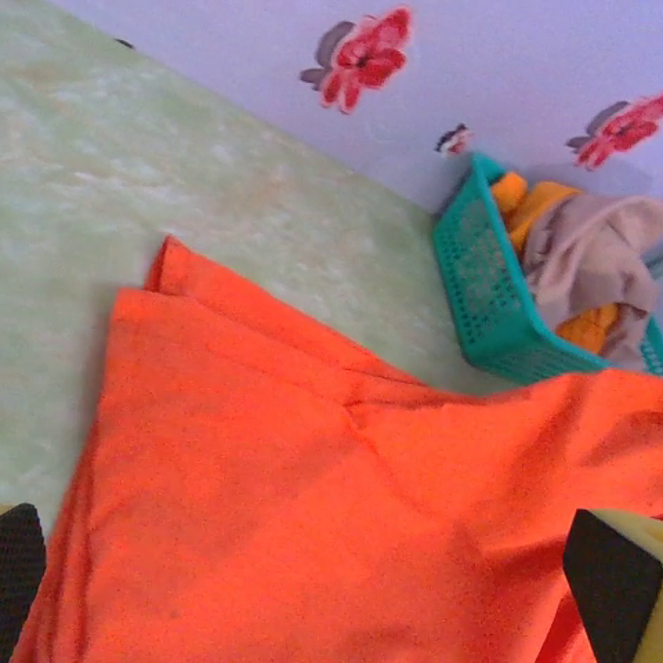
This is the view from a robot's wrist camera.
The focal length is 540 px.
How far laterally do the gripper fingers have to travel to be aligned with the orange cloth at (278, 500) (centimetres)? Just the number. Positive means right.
-1.5
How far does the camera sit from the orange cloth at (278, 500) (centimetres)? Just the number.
33.7
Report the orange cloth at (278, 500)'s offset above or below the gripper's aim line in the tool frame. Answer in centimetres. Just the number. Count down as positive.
18.4
